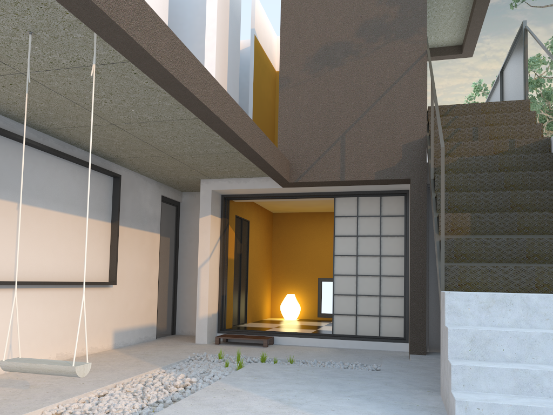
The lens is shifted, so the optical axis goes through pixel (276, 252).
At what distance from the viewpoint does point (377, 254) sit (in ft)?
20.5

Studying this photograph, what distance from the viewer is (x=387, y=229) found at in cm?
622

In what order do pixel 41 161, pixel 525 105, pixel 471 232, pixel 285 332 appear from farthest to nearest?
pixel 285 332
pixel 525 105
pixel 41 161
pixel 471 232

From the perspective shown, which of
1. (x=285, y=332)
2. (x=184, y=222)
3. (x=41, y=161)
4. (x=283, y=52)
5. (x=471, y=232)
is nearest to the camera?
(x=471, y=232)

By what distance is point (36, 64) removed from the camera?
3.05 meters

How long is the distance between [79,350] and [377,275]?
366 cm

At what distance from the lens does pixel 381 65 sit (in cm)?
560

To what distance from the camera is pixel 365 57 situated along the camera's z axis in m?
5.65

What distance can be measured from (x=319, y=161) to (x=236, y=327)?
2933 mm

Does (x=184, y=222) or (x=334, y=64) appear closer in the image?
(x=334, y=64)

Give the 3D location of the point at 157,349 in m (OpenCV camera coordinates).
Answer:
(-1.42, 1.15, 5.67)

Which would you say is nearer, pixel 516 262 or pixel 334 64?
pixel 516 262

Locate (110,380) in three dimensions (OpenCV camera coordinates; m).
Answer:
(-1.35, 1.04, 3.90)

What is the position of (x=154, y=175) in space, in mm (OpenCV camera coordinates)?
(-1606, -1006, 6258)

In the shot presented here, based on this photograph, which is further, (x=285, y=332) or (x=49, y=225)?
(x=285, y=332)

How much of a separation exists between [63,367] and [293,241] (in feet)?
23.3

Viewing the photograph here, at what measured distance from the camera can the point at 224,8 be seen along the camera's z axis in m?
6.79

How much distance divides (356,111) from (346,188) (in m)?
0.95

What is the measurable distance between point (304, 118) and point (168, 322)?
354cm

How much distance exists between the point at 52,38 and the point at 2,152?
5.61 feet

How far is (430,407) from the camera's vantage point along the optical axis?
3.03m

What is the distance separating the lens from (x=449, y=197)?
416 cm

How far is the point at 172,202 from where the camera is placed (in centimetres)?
711
